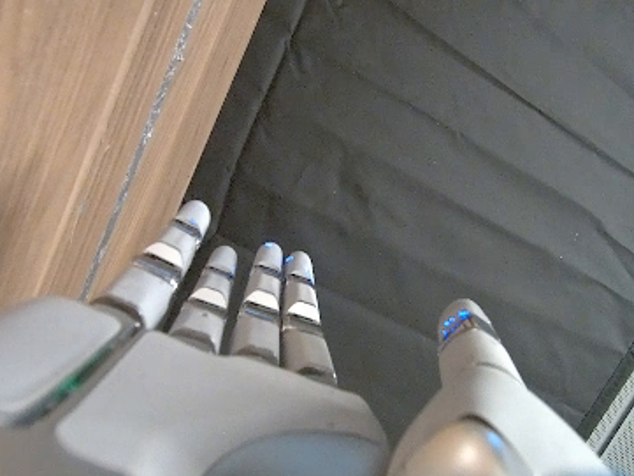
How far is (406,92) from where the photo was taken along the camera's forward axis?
590 mm

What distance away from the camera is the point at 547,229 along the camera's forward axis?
643mm

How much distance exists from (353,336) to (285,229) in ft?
0.653

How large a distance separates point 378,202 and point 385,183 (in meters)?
0.029

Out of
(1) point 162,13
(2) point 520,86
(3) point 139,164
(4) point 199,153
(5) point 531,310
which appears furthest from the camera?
(5) point 531,310

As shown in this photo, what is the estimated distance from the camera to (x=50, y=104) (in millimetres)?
188

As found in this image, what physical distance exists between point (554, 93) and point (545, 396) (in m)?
0.474

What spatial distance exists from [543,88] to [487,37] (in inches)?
4.48

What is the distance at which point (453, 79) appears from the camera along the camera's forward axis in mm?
593

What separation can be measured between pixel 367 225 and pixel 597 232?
38.7cm

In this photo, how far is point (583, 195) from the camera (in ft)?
2.097

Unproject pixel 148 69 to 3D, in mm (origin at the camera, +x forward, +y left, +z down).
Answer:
(278, 116, -106)

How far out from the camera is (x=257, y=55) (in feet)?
1.843

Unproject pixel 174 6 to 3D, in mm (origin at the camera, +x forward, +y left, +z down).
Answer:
(274, 96, -143)

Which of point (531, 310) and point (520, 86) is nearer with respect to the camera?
point (520, 86)

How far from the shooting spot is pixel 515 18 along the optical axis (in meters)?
0.588

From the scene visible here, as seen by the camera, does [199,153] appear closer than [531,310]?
Yes

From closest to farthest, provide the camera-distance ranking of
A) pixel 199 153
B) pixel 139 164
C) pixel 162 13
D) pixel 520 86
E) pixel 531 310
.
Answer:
1. pixel 162 13
2. pixel 139 164
3. pixel 199 153
4. pixel 520 86
5. pixel 531 310

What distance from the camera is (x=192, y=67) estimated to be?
1.203ft

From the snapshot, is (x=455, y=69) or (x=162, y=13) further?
(x=455, y=69)

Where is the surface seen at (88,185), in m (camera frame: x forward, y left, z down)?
(0.262, 0.151, -0.031)

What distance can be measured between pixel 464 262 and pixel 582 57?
329mm

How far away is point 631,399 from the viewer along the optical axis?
1.266 metres
